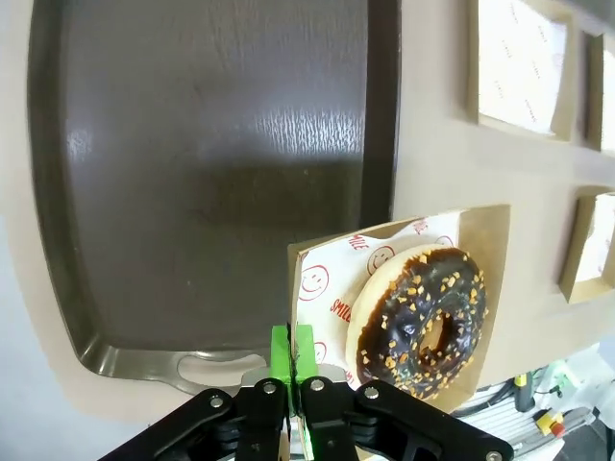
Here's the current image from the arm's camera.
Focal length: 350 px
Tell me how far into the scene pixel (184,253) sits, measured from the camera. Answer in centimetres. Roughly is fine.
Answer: 28 centimetres.
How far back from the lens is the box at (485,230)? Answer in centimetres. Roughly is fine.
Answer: 18 centimetres.
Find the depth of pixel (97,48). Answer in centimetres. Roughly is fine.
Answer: 21 centimetres.
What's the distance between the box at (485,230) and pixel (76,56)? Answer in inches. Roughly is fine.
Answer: 13 inches.
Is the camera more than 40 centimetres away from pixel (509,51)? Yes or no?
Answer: No.
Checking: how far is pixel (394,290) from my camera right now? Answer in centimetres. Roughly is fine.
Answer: 16 centimetres.
